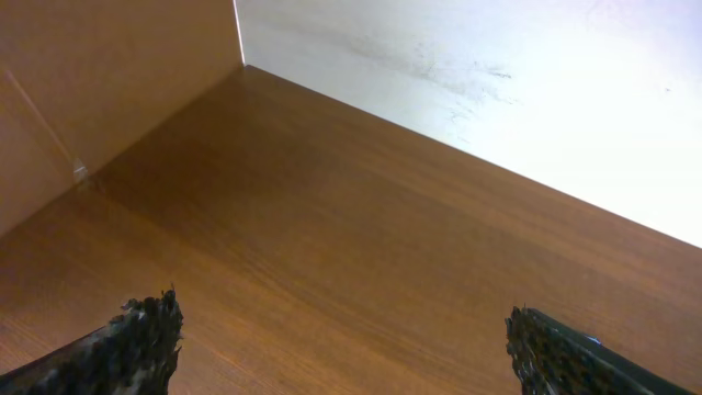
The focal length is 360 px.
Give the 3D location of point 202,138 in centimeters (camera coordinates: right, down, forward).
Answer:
(-27.2, -10.8, 64.7)

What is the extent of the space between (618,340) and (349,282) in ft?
1.250

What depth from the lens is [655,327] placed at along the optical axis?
50.7cm

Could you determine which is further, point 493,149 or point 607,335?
point 493,149

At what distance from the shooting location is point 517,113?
0.600 metres

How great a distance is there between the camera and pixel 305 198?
0.588 meters

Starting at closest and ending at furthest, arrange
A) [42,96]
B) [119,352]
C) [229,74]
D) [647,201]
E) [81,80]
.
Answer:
[119,352], [42,96], [81,80], [647,201], [229,74]

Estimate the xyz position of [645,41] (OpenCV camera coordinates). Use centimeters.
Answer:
(38.2, -20.4, 45.8)

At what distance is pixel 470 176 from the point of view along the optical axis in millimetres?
659

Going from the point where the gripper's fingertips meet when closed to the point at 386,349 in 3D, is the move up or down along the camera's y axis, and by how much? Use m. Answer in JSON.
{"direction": "down", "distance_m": 0.158}

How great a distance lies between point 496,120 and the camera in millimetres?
624

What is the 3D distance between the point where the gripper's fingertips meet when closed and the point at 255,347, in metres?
0.389

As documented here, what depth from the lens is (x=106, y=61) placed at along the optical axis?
53.0 centimetres

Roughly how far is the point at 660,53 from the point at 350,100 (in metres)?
0.496

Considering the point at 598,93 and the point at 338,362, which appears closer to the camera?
the point at 338,362

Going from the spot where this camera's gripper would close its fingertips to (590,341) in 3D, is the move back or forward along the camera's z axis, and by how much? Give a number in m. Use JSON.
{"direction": "back", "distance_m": 0.020}

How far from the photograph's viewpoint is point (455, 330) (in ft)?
1.556

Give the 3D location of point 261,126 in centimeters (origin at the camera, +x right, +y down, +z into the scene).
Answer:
(-17.3, -13.7, 68.4)

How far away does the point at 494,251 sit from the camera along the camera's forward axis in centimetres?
55.9

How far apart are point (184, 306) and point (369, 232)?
277 mm

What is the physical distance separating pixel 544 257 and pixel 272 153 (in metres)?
0.489

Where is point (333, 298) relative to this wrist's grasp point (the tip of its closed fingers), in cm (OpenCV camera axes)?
(-2.3, 10.3, 38.9)

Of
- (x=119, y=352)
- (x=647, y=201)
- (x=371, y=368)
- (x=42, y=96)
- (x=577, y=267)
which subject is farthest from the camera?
(x=647, y=201)

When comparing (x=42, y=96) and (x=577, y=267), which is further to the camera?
(x=577, y=267)

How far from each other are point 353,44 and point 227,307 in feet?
1.623

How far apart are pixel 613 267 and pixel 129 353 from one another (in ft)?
2.232

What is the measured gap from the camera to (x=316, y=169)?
0.629 m
